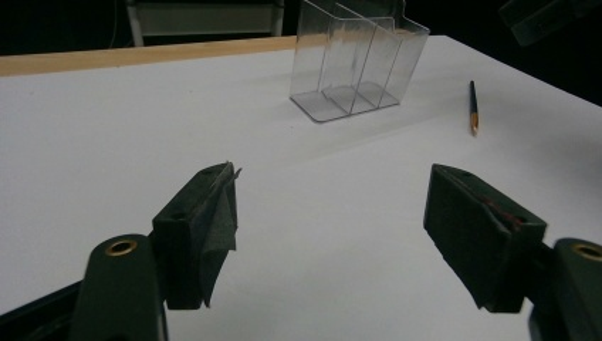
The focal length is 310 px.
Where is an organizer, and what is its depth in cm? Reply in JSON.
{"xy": [355, 64], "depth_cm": 28.7}
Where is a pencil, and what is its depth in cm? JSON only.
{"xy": [473, 107], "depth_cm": 38.2}
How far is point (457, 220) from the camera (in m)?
0.08
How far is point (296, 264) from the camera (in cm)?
19.2
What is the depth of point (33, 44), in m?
1.27
